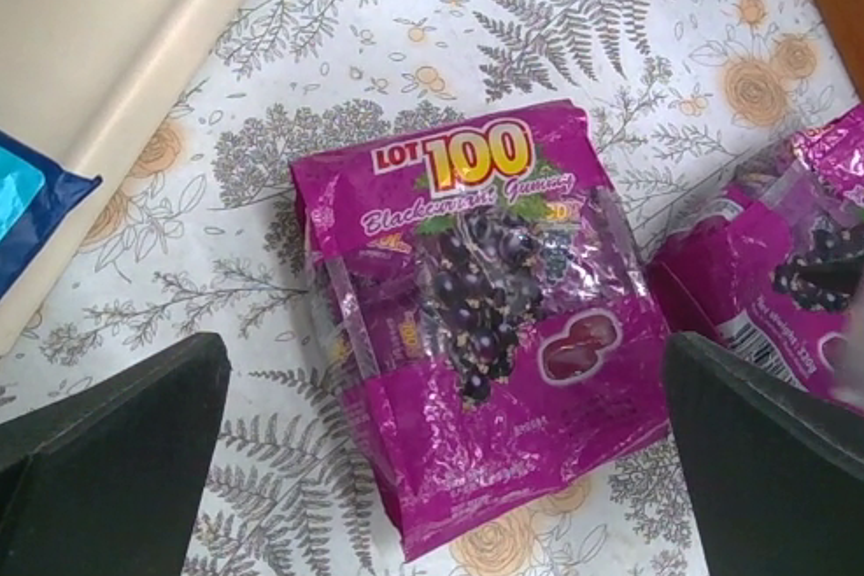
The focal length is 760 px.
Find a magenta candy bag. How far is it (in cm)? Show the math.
Position in the image: (489, 317)
Edges: (416, 135), (554, 491)
Size in pixels = sqrt((554 - 416)^2 + (491 - 135)^2) = 382 px
True size: about 15.4 cm
Depth = focal length * true size / size in pixels = 760 * 15.4 / 382 = 30.6 cm
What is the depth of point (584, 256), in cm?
31.8
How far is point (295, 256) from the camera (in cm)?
35.3
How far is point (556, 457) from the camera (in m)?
0.30
